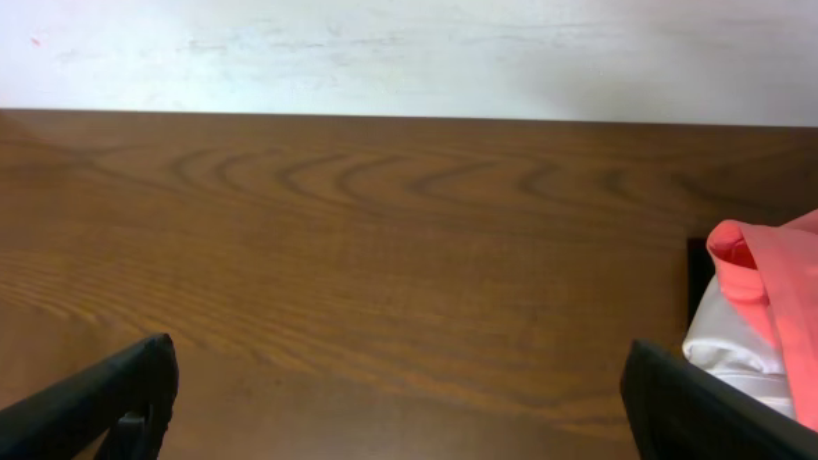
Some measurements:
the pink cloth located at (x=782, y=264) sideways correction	0.265 meters right
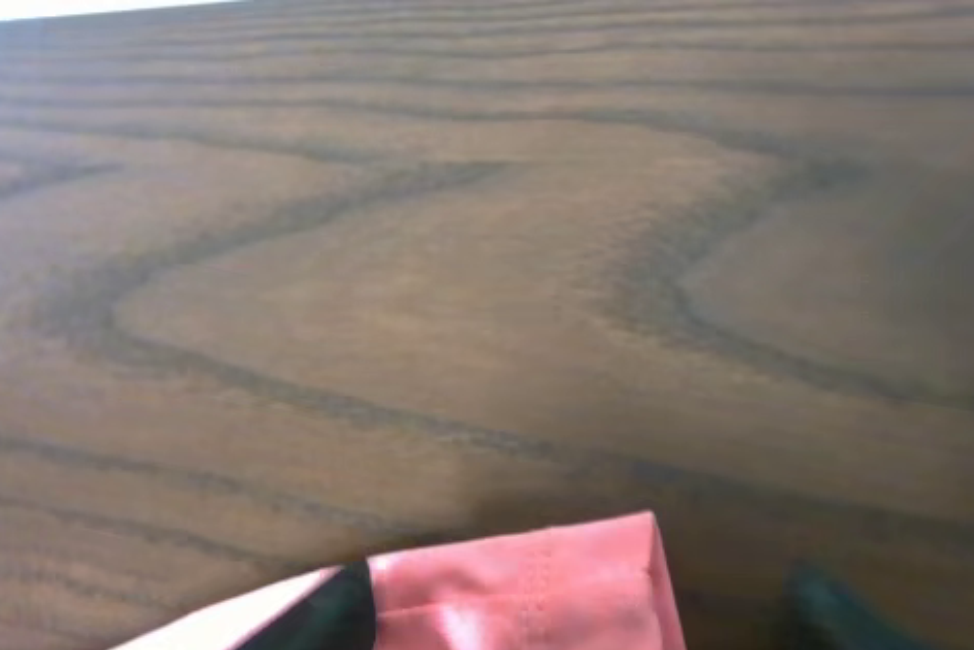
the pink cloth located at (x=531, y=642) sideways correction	0.006 meters left
